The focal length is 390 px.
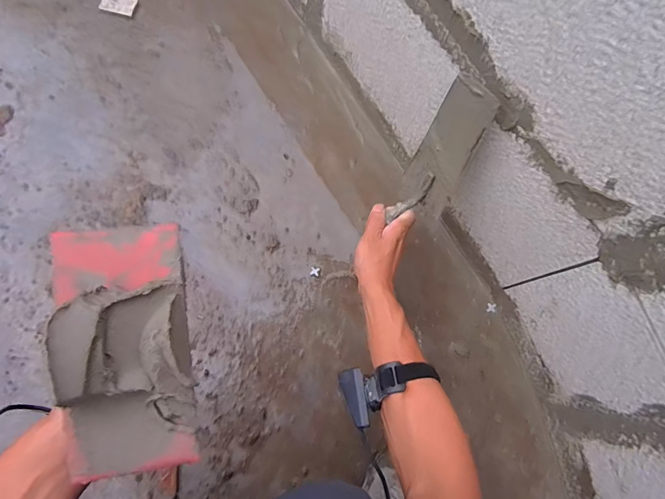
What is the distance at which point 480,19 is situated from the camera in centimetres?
42.1

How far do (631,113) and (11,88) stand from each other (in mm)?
1036

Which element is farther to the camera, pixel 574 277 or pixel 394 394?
pixel 574 277

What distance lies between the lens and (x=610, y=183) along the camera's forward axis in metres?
0.378

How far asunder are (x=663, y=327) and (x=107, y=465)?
515 mm

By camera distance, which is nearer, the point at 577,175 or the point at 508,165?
the point at 577,175

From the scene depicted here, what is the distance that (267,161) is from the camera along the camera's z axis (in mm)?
768

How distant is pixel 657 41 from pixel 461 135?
21.1 cm

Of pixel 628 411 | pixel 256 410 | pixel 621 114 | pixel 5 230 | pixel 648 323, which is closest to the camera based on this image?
pixel 621 114

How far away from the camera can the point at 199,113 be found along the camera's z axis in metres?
0.777

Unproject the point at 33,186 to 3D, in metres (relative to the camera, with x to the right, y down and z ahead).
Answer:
(-0.548, -0.112, 0.768)

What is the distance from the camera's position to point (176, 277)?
12.30 inches

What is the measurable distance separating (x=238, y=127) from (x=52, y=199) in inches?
14.18

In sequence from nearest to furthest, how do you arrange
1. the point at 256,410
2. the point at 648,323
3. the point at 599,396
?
the point at 648,323 < the point at 599,396 < the point at 256,410

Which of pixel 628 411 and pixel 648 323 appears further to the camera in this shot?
pixel 628 411

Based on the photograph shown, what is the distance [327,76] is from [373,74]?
16.1 centimetres

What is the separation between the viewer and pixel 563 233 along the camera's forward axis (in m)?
0.470

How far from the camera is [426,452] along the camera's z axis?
1.237 feet

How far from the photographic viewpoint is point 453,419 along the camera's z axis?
1.289 ft

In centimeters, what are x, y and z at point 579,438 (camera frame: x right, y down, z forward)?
(38.2, 29.3, 57.1)

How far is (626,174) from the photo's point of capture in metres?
0.357

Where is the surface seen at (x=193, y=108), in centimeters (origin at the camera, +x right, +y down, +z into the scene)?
(-26.0, -26.2, 78.0)

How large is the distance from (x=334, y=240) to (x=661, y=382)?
50.2 centimetres
